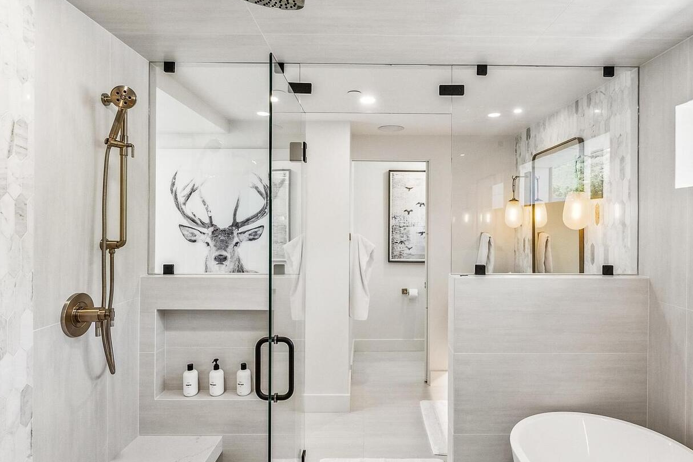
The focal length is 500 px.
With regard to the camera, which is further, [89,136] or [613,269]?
[613,269]

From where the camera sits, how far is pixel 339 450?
3014 millimetres

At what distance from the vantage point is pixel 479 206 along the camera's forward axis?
2470 millimetres

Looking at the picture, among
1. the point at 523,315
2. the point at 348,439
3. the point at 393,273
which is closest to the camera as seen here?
the point at 523,315

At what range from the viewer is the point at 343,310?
363 cm

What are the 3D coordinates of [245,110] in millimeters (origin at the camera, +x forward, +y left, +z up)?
(2444, 483, 587)

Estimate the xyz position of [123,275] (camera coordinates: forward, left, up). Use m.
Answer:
(2.22, 0.96, -0.20)

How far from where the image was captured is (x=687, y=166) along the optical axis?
6.96 ft

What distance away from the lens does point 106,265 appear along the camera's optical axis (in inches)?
78.7

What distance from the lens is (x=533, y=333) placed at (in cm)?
235

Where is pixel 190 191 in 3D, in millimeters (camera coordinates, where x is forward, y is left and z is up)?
(2396, 731, 188)

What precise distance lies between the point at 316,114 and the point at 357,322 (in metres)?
2.09

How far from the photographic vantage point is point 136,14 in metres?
1.92

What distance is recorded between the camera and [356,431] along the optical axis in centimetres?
327

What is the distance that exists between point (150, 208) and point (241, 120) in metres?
0.60

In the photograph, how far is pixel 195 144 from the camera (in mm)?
2397

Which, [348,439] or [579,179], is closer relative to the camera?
[579,179]

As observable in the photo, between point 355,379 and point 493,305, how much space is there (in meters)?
2.19

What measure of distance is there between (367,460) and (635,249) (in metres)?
1.88

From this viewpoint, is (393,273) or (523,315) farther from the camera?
(393,273)

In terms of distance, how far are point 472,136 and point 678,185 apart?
0.95 metres

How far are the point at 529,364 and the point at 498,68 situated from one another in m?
1.46

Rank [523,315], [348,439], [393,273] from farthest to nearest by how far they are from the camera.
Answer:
[393,273] → [348,439] → [523,315]
